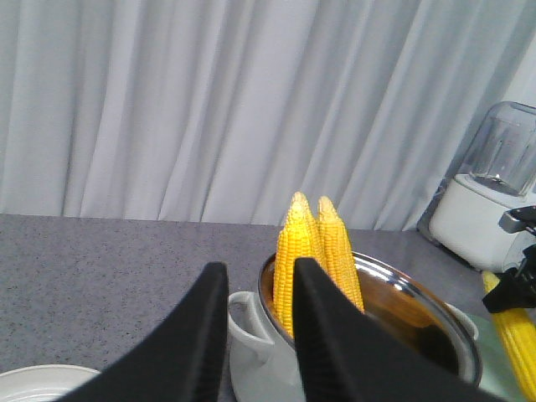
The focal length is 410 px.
[request] Measure how far the white plate @ (36, 383) sits above or below the gripper's centerline in the wrist view. Use centimetres. Number only. Count down as positive.
[reply] 24.5
[request] Say whether the arm needs to shift left or right to align with the white plate @ (36, 383).
[reply] left
[request] How much reach is still needed along the approach axis to get level with the white plate @ (36, 383)? Use centimetres. Number only.
[reply] 19.8
